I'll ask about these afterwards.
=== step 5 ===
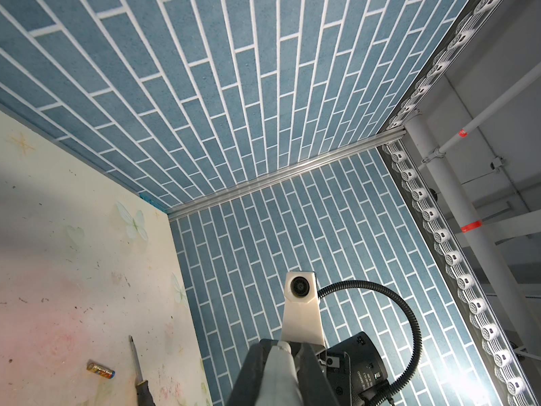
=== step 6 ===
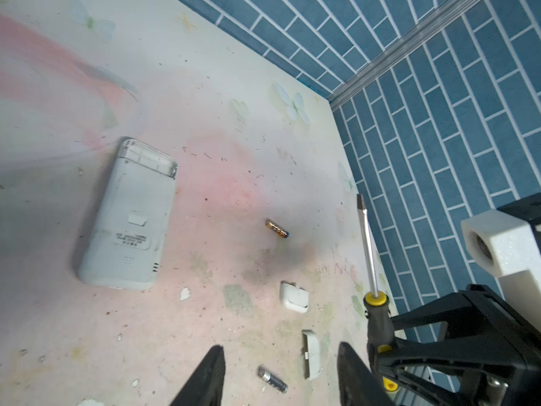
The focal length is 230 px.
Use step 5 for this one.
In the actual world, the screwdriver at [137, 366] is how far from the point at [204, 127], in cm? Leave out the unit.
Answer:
46.6
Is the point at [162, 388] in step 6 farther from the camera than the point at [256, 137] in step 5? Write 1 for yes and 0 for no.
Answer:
0
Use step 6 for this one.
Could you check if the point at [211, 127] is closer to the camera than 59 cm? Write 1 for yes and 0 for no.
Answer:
1
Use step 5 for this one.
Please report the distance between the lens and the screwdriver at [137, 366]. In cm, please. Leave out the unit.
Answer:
39.8
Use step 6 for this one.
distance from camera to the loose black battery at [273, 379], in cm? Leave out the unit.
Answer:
25.0
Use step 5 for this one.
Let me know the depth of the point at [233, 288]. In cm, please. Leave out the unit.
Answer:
77.7
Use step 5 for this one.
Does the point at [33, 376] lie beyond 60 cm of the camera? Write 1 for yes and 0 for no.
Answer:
0
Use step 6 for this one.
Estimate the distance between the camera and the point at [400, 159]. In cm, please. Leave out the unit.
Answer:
63.9
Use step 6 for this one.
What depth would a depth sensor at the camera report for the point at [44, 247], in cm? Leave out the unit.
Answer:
17.4
